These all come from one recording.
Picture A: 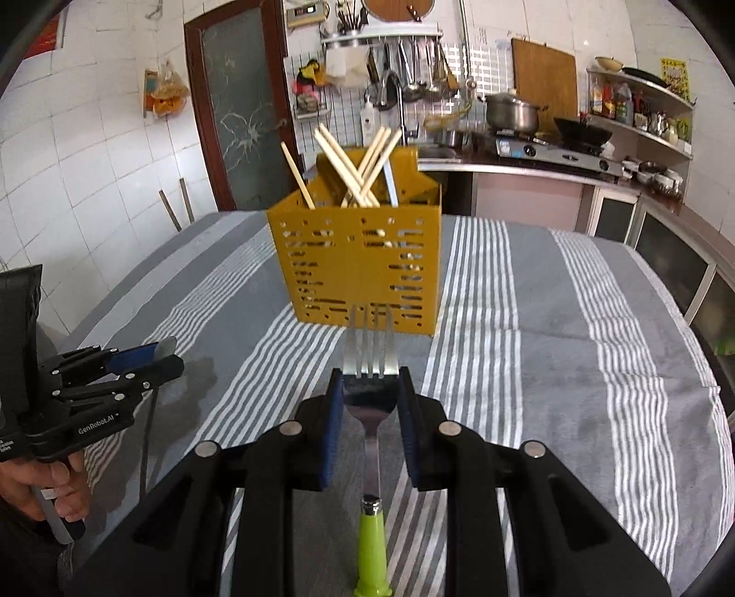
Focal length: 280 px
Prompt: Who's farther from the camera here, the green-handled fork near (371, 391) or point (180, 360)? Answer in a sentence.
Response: The more distant is point (180, 360).

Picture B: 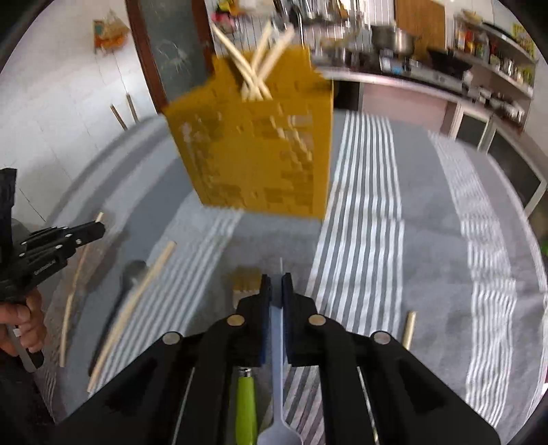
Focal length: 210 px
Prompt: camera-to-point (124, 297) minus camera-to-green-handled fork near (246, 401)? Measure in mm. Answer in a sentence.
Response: Depth difference is 66 mm.

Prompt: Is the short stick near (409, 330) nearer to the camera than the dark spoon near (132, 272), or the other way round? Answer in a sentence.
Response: The nearer one is the short stick.

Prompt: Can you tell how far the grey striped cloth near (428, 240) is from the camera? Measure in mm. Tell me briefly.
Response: Maybe 172 mm.

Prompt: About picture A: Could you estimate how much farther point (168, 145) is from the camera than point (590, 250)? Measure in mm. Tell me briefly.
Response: Around 935 mm deeper.

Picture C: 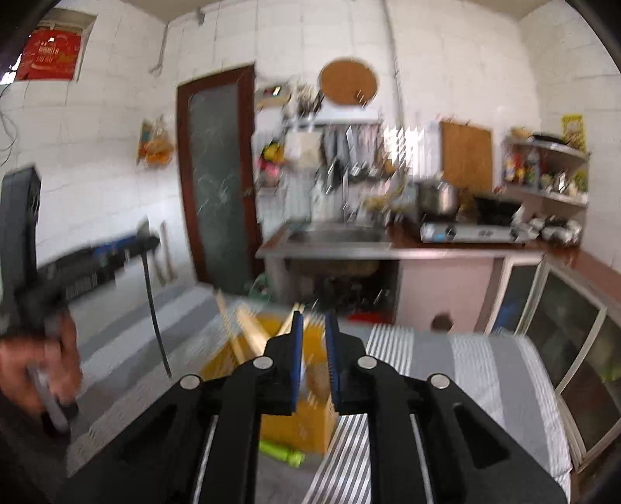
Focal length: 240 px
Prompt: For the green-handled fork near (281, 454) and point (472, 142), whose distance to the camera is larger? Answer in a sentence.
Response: Point (472, 142) is the more distant one.

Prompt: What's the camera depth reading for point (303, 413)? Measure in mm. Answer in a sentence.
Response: That's 196 mm.

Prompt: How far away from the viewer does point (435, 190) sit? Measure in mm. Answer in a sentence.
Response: The depth is 1008 mm.

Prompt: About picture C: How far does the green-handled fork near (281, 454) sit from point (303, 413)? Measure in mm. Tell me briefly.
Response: Somewhere around 100 mm.

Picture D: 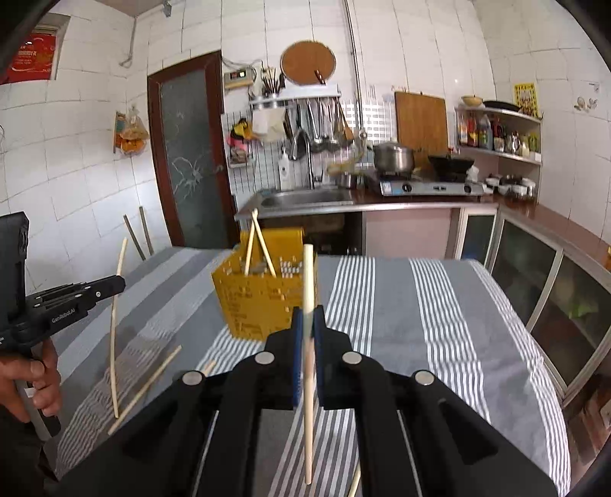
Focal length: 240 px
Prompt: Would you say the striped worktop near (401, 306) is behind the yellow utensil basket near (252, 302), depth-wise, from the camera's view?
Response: Yes

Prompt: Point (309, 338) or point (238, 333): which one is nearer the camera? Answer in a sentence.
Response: It's point (309, 338).

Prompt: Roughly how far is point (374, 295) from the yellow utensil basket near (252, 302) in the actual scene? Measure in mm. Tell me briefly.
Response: Roughly 238 mm in a straight line.

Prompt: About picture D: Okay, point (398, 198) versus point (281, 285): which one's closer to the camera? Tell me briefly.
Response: Point (281, 285), by the look of it.

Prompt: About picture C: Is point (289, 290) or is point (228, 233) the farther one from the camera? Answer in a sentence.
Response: That's point (228, 233).

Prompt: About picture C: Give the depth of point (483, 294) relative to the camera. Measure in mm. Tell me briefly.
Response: About 1011 mm from the camera.

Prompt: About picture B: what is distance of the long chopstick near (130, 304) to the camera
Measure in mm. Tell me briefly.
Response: 164 mm.

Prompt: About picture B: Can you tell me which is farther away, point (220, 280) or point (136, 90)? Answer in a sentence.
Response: Point (136, 90) is further away.

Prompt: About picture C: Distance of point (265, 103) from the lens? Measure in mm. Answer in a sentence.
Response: I'd say 1268 mm.

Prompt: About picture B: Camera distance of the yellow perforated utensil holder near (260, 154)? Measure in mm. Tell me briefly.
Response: About 170 mm from the camera.

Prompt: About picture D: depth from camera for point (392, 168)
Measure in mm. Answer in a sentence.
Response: It's roughly 1166 mm from the lens.

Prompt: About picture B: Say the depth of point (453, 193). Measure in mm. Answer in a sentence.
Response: Point (453, 193) sits about 204 mm away.

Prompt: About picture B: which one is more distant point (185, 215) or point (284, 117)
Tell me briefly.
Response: Point (185, 215).

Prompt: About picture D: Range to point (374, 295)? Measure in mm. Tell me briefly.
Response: Close to 438 mm.

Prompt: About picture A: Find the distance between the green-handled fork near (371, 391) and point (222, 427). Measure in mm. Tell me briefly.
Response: About 164 mm apart.

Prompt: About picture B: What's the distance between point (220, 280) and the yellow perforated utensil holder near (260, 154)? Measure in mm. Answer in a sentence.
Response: It's about 114 mm.

